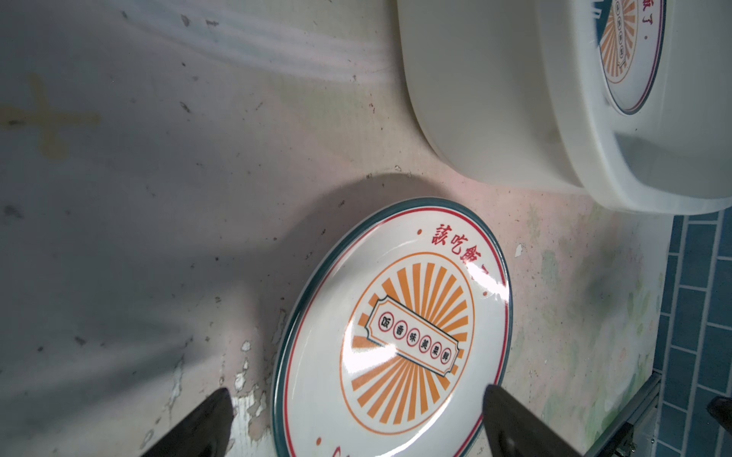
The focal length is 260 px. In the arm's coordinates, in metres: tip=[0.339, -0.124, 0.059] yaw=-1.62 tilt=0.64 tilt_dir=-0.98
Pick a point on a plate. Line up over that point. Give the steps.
Plate: pixel (397, 338)
Spot straight below the gripper: (320, 348)
Gap right in the picture ≈ 0.053 m
Gap up in the picture ≈ -0.009 m, after correcting for the viewing angle (in raw pixels, the point is above the landing spot)
Picture right, in the arm's axes = (cos(yaw), sin(yaw)) = (cos(-1.62), sin(-1.62)) = (-0.049, -0.999)
Picture up, in the arm's axes = (-sin(yaw), cos(yaw)) = (0.999, -0.049)
Move = gap right · picture right + gap up · picture up = 0.053 · (-0.049, -0.999) + (-0.009) · (0.999, -0.049) = (-0.012, -0.053) m
New position = tip + move = (0.339, -0.124) + (-0.012, -0.053) = (0.327, -0.177) m
Distance to move = √((-0.012)² + (-0.053)²) = 0.054 m
Lined up before the move (within 0.02 m)? 0.054 ≥ 0.02, so no
